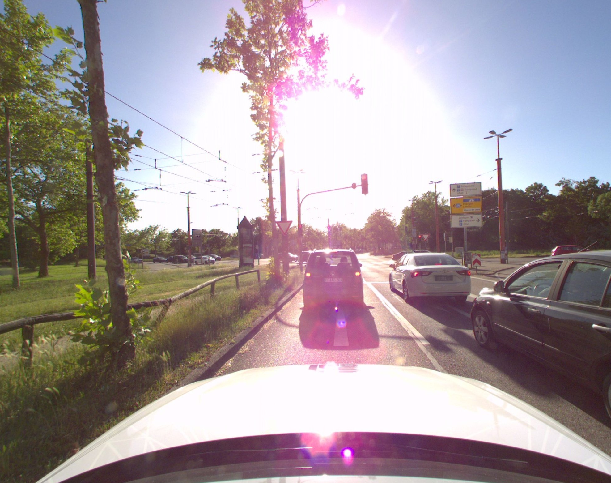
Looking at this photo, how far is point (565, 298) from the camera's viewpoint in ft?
10.1

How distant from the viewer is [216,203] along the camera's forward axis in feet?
72.1

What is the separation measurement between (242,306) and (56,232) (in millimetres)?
36752

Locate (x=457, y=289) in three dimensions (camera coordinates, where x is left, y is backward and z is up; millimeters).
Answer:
(-4111, -7754, -1282)

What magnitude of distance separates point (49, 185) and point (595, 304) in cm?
3265

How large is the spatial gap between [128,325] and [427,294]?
6.83 metres

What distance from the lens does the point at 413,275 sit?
8.26 metres

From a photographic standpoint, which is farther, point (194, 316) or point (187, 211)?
point (187, 211)

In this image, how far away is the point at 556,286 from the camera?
3081 millimetres

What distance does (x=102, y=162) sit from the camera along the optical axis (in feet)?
12.7

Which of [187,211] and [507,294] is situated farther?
[187,211]

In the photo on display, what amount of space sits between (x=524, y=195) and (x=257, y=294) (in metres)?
73.8

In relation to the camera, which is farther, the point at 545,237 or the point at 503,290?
the point at 545,237

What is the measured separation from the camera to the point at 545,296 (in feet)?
10.4

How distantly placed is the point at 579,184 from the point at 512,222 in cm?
1684

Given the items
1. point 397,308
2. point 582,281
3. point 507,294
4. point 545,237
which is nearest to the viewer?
point 582,281

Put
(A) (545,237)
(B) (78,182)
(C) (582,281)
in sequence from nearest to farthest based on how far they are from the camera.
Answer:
(C) (582,281) → (B) (78,182) → (A) (545,237)

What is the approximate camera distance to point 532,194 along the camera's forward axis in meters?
62.4

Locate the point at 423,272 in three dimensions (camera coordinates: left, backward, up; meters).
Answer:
(-3.19, -7.83, -0.84)

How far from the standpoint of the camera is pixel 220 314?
6.50 metres

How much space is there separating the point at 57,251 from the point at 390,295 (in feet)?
146

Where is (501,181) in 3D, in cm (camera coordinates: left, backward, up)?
(-1902, -2777, 572)

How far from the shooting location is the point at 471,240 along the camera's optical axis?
222 ft
